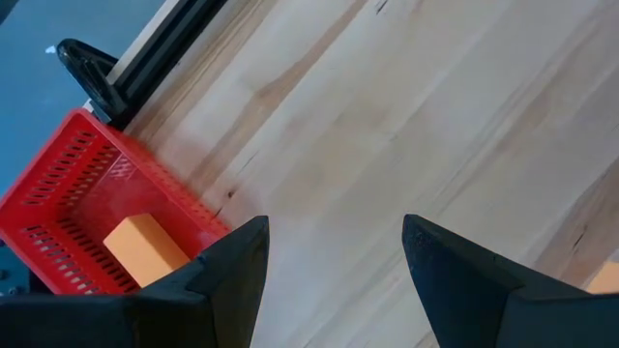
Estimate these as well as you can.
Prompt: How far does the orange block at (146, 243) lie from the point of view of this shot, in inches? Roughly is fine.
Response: 10 inches

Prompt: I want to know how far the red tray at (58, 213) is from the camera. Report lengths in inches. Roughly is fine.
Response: 10 inches

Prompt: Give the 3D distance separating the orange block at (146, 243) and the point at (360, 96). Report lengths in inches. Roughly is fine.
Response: 8 inches

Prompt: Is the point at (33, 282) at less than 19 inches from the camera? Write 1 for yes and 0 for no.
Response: 1

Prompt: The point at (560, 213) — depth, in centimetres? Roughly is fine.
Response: 23 centimetres

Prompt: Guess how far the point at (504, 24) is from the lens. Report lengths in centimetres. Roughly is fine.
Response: 24 centimetres

